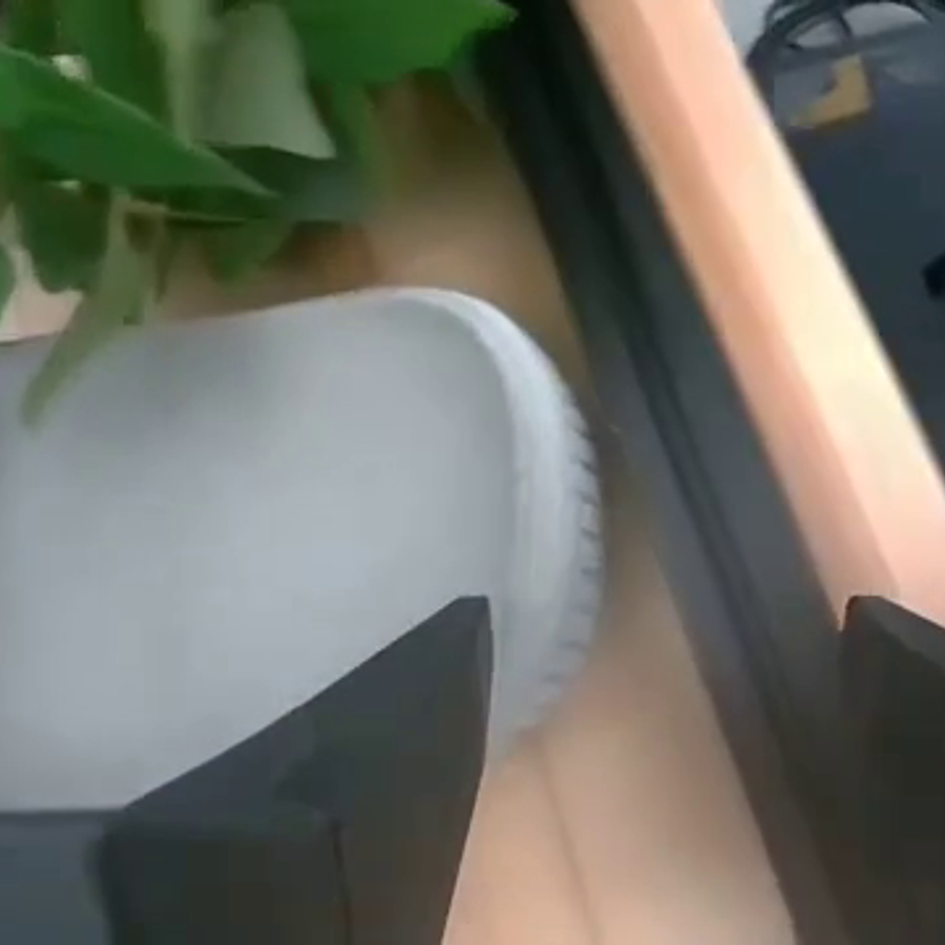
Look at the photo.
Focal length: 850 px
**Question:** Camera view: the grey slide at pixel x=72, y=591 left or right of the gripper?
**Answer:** Left for the grey slide at pixel x=72, y=591.

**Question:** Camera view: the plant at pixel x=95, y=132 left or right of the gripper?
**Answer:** Left for the plant at pixel x=95, y=132.

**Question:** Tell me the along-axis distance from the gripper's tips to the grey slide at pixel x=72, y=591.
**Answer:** About 3.5 centimetres along the axis.

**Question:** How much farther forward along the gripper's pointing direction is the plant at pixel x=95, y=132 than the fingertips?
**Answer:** It's 1.4 centimetres.

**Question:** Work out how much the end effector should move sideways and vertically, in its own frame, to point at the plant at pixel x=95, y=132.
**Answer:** It's 7.1 centimetres left and 5.9 centimetres up.

